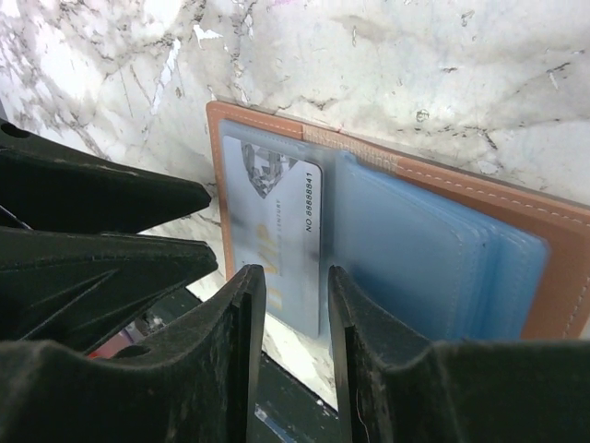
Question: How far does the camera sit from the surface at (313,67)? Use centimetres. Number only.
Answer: 13.6

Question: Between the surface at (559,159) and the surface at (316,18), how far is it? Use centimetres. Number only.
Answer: 8.3

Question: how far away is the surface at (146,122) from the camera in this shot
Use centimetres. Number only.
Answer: 24.5

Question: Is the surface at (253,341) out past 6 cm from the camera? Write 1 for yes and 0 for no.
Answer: 1

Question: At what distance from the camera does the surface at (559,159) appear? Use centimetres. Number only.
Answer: 9.3

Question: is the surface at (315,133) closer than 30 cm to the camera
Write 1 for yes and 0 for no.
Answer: 1

